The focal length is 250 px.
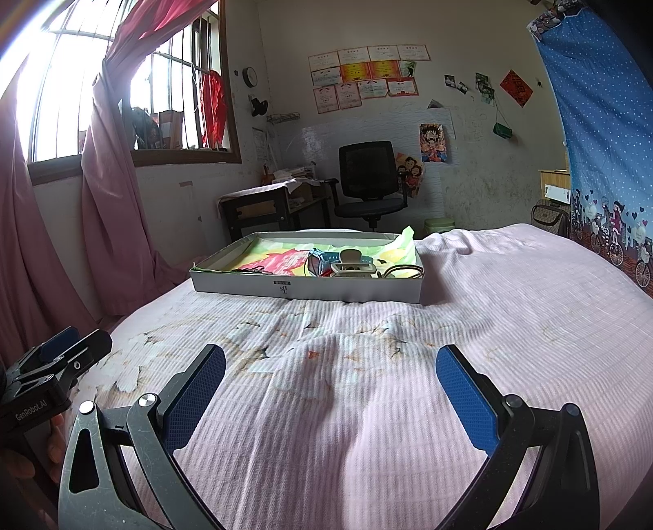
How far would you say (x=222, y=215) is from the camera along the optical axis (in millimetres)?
1227

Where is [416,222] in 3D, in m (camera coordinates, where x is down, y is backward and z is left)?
(-0.480, -2.148, -0.803)

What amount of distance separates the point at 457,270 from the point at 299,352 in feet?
1.01

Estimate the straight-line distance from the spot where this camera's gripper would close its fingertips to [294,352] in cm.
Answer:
8.1

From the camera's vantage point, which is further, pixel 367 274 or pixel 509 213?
pixel 509 213

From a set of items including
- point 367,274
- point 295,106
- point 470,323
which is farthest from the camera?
point 295,106

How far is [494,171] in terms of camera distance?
5.929 feet

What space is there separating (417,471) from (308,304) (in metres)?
0.23

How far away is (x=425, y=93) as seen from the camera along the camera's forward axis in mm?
1686

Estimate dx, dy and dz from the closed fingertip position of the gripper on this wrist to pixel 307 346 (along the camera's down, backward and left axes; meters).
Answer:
(0.023, -0.077, 0.019)

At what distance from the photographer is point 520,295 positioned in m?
0.26

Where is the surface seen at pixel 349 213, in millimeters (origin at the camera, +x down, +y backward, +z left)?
(-426, -1682, -145)

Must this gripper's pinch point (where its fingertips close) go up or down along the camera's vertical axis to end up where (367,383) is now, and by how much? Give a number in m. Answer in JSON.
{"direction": "down", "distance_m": 0.045}

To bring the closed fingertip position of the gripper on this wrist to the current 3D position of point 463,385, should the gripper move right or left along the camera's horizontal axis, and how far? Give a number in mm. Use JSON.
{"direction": "right", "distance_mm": 49}

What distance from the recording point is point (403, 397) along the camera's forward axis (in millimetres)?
153

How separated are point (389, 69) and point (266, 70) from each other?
1.17 metres

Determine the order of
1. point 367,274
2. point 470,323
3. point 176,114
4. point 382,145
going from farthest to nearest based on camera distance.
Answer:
point 382,145 > point 176,114 > point 367,274 > point 470,323

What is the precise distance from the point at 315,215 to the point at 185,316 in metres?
2.02

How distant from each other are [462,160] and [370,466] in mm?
2400

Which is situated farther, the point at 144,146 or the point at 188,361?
the point at 144,146

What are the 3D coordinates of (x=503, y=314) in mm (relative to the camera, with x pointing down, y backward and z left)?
(45, -236, -202)

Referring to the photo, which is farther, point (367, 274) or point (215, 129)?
point (215, 129)

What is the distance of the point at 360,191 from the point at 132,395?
1.97 m

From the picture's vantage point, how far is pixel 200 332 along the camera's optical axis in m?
0.24

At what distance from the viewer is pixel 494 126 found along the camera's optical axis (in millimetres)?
1640

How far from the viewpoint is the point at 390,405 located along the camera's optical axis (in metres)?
0.15

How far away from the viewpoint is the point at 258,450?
4.36 inches
